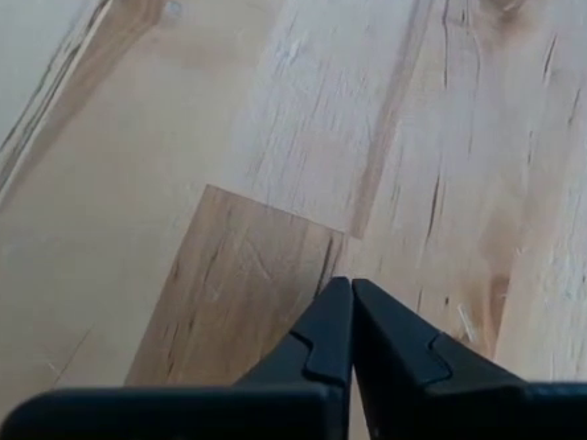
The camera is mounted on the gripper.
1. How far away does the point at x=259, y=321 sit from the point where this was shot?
Approximately 10.2 cm.
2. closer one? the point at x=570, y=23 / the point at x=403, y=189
The point at x=403, y=189.
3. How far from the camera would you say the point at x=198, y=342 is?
Approximately 10.2 cm.
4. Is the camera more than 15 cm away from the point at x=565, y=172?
No.
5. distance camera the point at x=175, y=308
Approximately 10.3 cm.
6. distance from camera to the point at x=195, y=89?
Approximately 11.2 cm.
